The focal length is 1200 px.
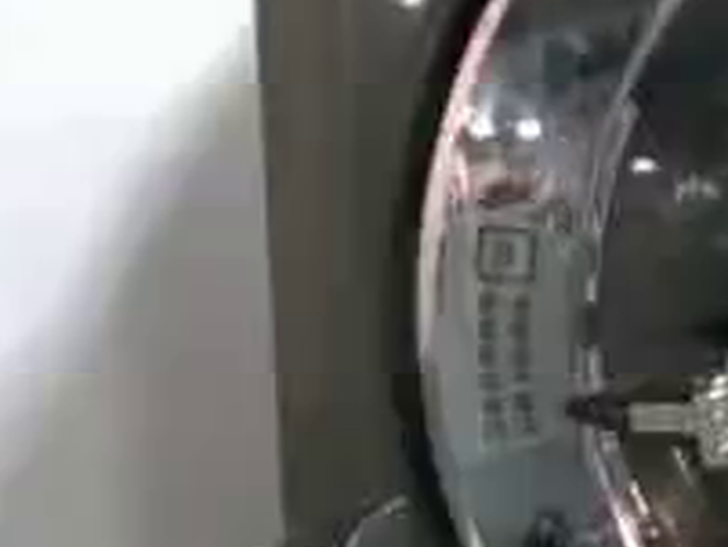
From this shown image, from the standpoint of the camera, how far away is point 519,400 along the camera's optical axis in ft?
1.75

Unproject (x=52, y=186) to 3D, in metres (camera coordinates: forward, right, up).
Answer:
(1.489, -0.347, 0.102)

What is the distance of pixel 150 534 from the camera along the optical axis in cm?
150.6

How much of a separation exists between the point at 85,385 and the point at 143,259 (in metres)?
0.16

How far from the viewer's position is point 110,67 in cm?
146.9

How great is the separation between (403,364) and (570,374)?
7.4 cm

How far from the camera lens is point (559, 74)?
0.52 metres

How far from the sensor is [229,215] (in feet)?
4.81

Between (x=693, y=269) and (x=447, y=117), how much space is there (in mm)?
141

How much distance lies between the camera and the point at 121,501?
150.7 cm

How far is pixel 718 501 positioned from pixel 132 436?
105.4cm

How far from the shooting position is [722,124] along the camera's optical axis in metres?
0.54

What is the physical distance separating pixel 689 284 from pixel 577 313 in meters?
0.06

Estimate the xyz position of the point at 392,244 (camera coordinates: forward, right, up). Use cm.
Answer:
(54.3, 1.5, 1.3)

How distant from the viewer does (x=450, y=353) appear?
0.53 m

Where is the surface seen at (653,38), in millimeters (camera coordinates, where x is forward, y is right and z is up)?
(512, 127, 104)

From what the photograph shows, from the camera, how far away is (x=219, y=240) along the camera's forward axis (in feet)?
4.83

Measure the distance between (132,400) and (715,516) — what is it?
1047 mm
